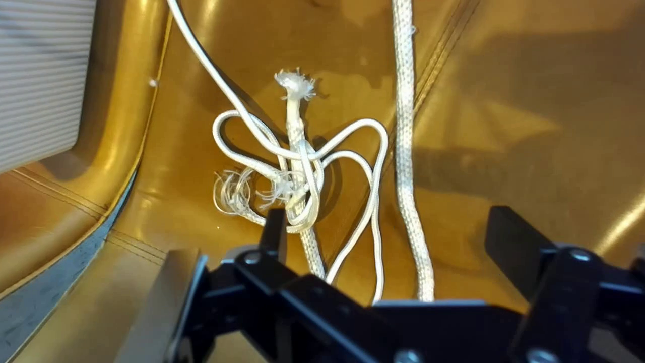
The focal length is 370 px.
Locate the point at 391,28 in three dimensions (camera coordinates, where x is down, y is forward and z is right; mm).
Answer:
(-123, 295, 55)

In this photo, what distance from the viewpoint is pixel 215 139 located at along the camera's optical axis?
341 mm

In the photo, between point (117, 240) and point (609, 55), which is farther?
point (117, 240)

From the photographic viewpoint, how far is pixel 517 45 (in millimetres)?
284

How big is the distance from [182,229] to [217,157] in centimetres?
8.5

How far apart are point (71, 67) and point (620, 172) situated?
0.465 m

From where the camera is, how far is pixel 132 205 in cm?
37.1

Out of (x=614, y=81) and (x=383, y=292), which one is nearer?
(x=614, y=81)

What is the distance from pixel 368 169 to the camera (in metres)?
0.331

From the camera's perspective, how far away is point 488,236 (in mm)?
162

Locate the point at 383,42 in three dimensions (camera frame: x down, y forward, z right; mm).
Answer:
(-114, 299, 49)

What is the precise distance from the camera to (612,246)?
310 mm

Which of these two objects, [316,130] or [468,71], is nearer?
[468,71]

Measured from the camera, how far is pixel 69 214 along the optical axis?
1.113ft

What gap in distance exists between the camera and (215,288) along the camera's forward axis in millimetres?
110

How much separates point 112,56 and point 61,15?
0.046 m

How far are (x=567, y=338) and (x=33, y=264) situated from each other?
37.5cm

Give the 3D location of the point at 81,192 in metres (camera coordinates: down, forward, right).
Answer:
(0.009, 0.351, -0.229)

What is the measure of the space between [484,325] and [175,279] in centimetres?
8.1

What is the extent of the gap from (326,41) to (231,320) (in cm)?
25.1

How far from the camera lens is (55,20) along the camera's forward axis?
286mm
